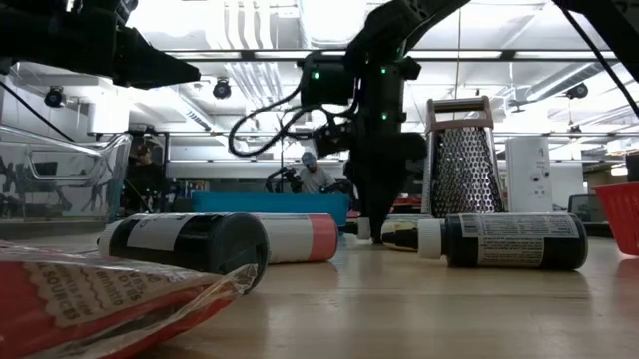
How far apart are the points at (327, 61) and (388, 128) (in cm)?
12.6
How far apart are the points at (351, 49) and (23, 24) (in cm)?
35.8
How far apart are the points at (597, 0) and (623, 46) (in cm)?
6.4
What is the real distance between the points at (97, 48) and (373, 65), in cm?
29.7
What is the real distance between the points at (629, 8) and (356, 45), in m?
0.317
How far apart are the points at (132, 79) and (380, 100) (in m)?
0.286
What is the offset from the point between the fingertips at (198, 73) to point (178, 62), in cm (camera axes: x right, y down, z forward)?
-1.1, -0.2, -3.4
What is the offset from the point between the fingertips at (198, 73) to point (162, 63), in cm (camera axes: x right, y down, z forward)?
-2.7, 0.2, -4.1
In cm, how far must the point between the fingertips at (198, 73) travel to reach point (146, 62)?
6.3
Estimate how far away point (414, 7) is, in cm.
40.6
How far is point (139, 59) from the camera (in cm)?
37.5
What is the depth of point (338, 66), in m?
0.413
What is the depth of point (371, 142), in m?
0.323
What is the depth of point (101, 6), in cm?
36.3
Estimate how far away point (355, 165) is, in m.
0.449
